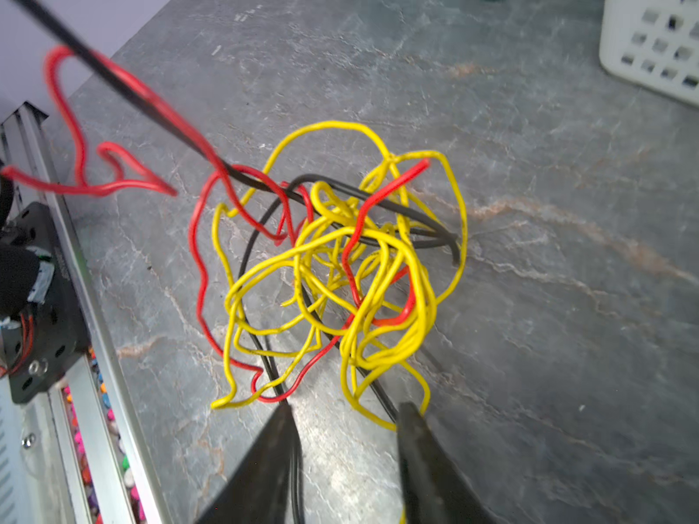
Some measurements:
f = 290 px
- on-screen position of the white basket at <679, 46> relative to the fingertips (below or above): above
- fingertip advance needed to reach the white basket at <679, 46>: 0.108 metres
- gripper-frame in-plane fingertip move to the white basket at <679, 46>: 0.167 metres to the right and 0.107 metres up
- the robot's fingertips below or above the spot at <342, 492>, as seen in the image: above
